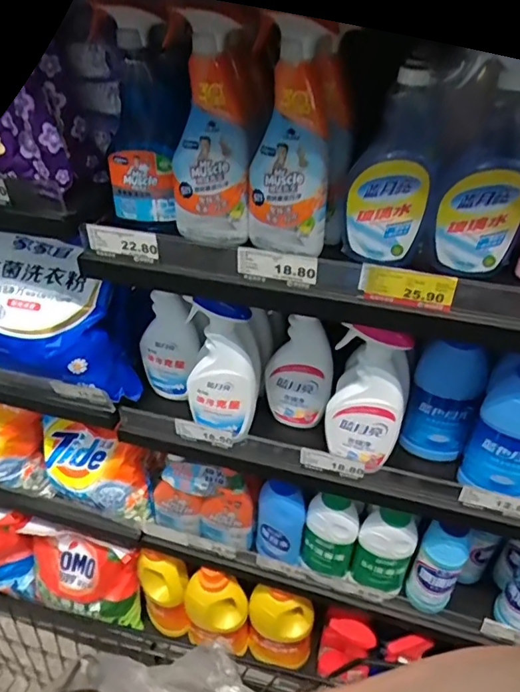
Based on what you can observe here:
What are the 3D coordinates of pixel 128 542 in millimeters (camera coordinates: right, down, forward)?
(-260, 391, 1058)

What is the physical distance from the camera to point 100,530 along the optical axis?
3.508ft

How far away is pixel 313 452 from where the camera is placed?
29.78 inches

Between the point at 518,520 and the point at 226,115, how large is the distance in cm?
62.3

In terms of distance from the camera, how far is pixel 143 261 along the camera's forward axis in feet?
2.112

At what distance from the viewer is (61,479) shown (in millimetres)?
1015

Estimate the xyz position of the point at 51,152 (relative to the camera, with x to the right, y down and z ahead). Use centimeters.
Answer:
(-24.9, -23.1, 63.7)

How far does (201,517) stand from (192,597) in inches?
8.54

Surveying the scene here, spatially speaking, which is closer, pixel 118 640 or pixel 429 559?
pixel 429 559

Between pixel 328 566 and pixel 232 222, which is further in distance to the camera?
pixel 328 566

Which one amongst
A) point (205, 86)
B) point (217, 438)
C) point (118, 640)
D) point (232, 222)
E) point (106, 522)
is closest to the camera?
point (205, 86)

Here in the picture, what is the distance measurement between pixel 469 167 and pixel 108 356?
0.557 metres

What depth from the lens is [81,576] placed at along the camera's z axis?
1.155 meters

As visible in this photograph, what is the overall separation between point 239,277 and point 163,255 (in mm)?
98

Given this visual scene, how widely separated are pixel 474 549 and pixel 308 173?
685 mm

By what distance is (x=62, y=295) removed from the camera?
766mm

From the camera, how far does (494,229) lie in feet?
1.859

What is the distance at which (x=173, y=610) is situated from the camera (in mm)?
1183

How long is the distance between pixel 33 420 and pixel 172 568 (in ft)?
1.357

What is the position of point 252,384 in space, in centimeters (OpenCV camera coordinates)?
(-1.1, 5.5, 74.9)

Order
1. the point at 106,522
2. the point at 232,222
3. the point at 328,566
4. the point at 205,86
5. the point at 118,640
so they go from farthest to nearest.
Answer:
1. the point at 118,640
2. the point at 106,522
3. the point at 328,566
4. the point at 232,222
5. the point at 205,86

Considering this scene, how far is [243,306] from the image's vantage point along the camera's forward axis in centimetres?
67.0

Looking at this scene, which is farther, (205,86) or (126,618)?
(126,618)
